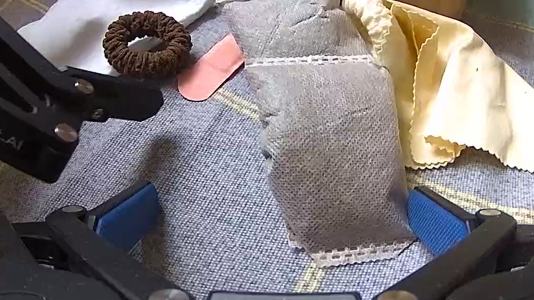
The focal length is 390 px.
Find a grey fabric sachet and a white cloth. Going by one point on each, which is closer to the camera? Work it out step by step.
Grey fabric sachet: at (324, 99), depth ~ 15.3 cm
White cloth: at (67, 35), depth ~ 21.6 cm
Depths: 15.3 < 21.6
Answer: grey fabric sachet
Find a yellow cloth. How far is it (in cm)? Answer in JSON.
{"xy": [457, 96], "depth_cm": 17.8}
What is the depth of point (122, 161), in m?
0.163
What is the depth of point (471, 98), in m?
0.177
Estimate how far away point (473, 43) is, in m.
0.191
